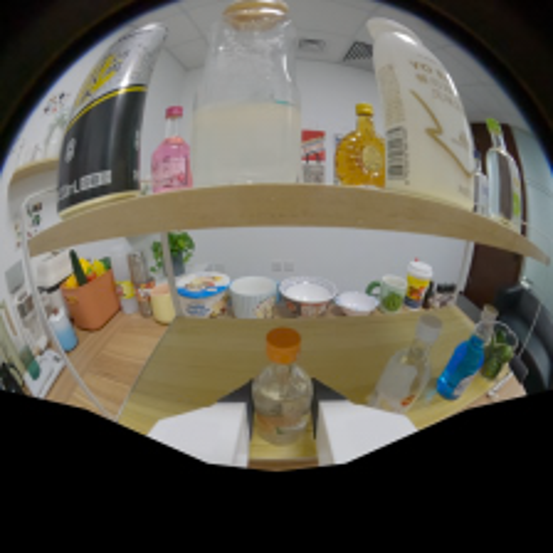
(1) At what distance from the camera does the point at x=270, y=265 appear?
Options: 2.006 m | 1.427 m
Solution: 2.006 m
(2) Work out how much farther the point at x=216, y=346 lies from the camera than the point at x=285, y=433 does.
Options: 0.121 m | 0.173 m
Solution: 0.121 m
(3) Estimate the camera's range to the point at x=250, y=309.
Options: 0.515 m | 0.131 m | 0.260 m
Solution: 0.515 m
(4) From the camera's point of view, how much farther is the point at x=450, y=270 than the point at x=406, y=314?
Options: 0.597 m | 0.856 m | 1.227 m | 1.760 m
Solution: 1.760 m
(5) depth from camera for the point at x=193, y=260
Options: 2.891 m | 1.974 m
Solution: 1.974 m
